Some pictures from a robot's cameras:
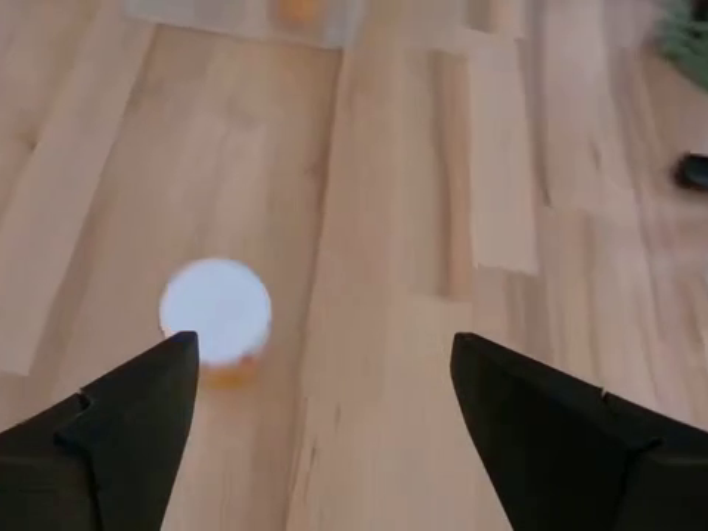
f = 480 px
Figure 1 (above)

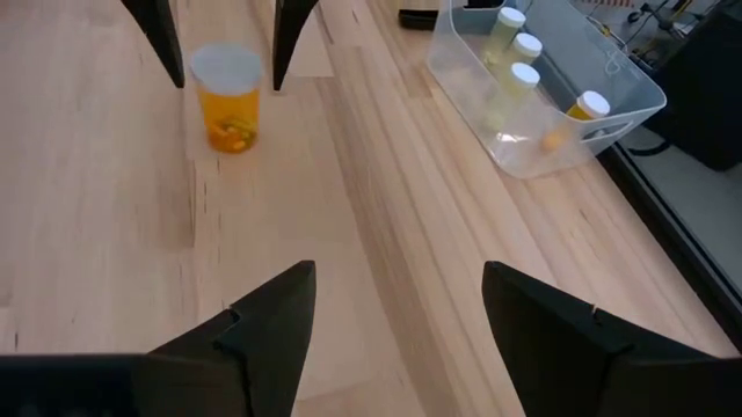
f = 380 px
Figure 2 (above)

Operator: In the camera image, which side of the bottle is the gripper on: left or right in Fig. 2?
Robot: left
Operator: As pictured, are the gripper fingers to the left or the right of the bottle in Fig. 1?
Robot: right
